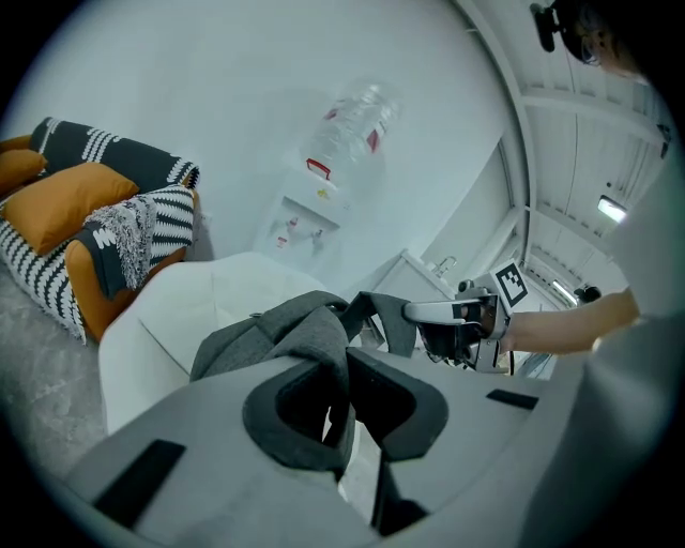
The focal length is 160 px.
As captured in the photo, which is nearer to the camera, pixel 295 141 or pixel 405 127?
pixel 295 141

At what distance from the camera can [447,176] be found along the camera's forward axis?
103.0 cm

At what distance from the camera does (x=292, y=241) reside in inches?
25.38

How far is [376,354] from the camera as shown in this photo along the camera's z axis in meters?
0.091

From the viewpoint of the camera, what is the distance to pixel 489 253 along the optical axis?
2.134m

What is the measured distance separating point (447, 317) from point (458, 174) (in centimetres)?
147.3

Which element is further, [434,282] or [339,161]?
[434,282]

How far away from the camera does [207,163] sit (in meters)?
0.571

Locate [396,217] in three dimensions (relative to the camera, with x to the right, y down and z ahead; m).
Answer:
(0.395, -0.374, 1.100)

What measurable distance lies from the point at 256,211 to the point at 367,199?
2.151ft

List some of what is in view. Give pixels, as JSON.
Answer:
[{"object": "grey fabric", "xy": [282, 330]}]

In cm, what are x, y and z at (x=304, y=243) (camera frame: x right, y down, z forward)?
(-15.5, -11.0, 66.3)

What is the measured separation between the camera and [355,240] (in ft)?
3.597

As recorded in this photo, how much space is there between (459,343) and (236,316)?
578 millimetres

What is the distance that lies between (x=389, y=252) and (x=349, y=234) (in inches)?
15.46

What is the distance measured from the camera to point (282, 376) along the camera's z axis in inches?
2.67

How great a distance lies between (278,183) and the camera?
75.3cm

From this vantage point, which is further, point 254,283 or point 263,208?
point 263,208
